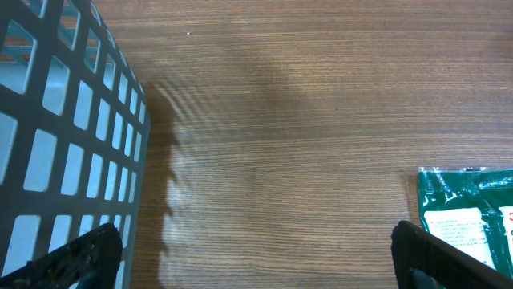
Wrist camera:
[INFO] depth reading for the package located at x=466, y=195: 27.2 cm
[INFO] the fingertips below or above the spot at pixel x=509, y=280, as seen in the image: above
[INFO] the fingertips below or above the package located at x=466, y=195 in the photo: below
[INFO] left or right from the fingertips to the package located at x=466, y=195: right
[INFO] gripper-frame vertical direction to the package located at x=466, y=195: down
